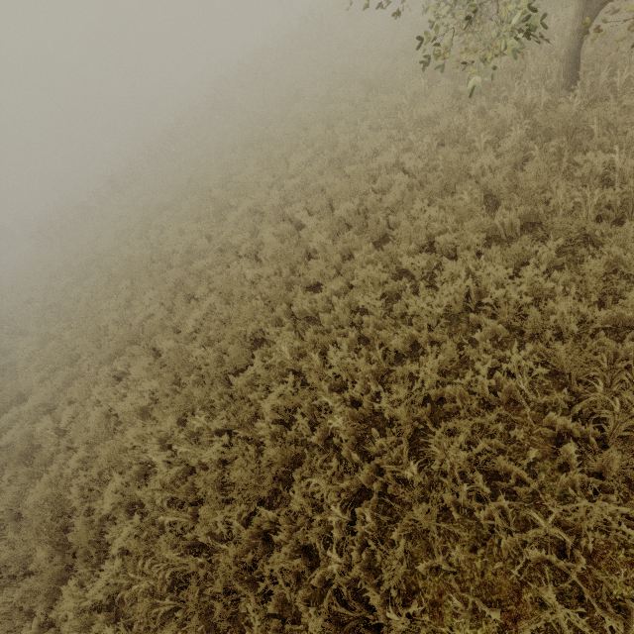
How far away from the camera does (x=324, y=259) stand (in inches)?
279

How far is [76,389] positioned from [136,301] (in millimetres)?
3449

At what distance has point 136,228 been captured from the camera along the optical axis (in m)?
15.7

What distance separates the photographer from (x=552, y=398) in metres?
3.65

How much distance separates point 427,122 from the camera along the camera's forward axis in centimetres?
862

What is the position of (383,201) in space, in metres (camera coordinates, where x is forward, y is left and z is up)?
(7.26, -1.53, 2.64)

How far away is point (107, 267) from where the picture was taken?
45.2ft

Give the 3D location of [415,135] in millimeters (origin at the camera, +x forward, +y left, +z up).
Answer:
(7855, -2443, 4505)

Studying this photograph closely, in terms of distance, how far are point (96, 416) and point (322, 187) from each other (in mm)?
8480

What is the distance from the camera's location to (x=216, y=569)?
412cm

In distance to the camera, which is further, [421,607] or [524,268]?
[524,268]

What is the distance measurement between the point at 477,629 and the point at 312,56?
27.2 metres

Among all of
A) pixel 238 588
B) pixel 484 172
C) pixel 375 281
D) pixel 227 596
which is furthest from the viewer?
pixel 484 172

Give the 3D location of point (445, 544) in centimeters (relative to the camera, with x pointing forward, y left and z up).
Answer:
(336, -136, -241)

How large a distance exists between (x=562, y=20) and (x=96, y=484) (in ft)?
48.3

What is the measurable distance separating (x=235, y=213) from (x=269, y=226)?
2497mm

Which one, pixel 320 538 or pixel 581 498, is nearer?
pixel 581 498

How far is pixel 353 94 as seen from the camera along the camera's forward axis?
12.2 metres

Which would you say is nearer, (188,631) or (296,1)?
(188,631)

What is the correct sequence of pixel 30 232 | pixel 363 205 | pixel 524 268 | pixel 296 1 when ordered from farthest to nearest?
pixel 296 1, pixel 30 232, pixel 363 205, pixel 524 268

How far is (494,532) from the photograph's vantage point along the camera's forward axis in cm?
323

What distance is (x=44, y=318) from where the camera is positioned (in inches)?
541

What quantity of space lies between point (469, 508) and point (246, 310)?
4951mm
